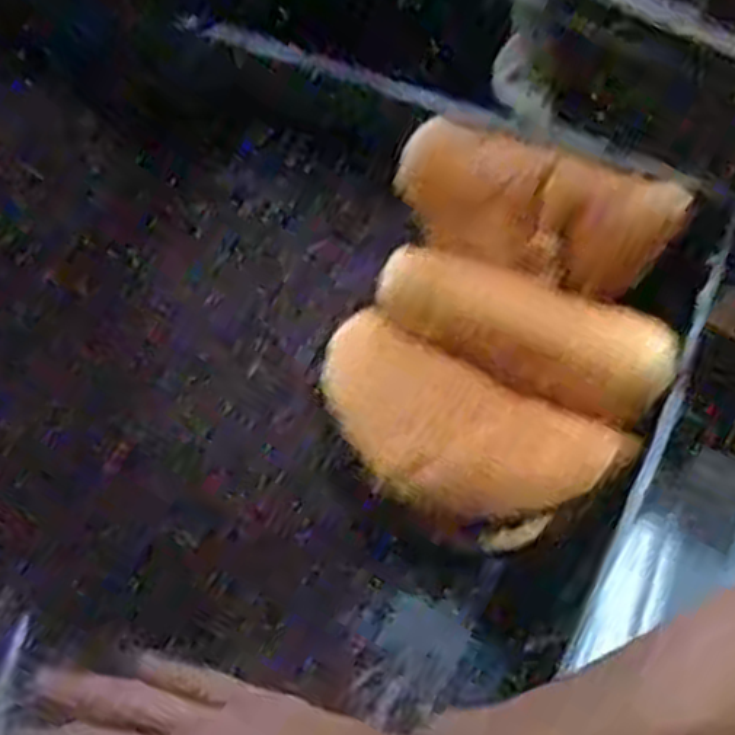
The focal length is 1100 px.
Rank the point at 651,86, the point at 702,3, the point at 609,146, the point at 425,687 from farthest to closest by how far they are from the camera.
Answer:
1. the point at 609,146
2. the point at 651,86
3. the point at 702,3
4. the point at 425,687

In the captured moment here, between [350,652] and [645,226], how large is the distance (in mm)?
242

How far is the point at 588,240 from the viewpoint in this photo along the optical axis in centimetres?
53.5

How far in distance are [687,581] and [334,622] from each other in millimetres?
163

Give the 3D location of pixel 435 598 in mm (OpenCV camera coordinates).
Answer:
(32, 107, 497)

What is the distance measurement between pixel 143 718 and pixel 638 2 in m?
0.452

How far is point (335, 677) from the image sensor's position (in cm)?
48.5

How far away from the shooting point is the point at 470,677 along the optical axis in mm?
481

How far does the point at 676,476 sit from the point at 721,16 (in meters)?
0.248

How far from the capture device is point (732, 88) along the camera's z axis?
611mm

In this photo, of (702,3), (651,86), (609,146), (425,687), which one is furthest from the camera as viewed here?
(609,146)

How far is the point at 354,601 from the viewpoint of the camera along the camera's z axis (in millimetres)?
499

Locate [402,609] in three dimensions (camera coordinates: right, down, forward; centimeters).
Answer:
(1.6, 11.1, 49.6)

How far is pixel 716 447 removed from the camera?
0.518 metres

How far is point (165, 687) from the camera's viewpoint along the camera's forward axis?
1.294ft

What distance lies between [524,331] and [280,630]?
0.175 meters

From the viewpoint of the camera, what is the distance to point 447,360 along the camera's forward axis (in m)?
0.517

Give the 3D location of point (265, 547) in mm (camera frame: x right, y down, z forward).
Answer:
(-46, 84, 508)

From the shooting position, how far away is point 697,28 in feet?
1.954

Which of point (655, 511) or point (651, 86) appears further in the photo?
point (651, 86)

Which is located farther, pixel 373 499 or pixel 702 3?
pixel 702 3

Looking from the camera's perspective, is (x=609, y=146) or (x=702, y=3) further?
(x=609, y=146)

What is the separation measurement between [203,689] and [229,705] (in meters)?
0.020
